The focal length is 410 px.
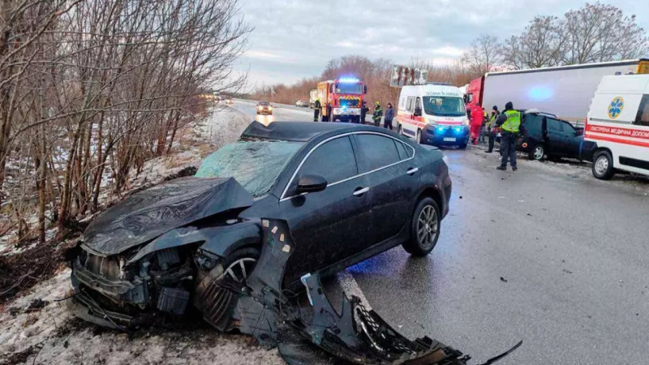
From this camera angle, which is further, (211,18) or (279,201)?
(211,18)

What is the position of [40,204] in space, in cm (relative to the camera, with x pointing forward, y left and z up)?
(646, 442, -35)

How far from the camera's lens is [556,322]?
3699 mm

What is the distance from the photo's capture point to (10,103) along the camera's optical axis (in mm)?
5086

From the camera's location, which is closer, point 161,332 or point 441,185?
point 161,332

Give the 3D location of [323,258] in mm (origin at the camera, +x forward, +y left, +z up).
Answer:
(3857, 11, -707)

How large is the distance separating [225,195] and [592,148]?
11.6 m

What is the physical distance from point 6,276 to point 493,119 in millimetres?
16692

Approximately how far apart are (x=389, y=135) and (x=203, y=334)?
118 inches

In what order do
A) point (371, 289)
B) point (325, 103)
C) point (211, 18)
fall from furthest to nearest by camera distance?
point (325, 103) → point (211, 18) → point (371, 289)

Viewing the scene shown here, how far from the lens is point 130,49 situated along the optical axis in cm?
659

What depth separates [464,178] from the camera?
10.9m

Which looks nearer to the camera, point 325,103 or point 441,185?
point 441,185

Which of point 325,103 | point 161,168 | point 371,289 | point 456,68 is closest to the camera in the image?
point 371,289

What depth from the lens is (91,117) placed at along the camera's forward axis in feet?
21.2

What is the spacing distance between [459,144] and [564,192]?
747cm

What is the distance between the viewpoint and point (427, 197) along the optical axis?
17.0 feet

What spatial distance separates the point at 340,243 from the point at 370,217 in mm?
493

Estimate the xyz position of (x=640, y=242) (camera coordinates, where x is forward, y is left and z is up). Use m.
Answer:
(6.01, -4.59, -0.88)

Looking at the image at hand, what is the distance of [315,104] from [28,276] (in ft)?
90.8

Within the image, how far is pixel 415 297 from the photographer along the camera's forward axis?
414 cm

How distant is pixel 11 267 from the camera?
5.13 metres

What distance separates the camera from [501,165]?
40.9 ft
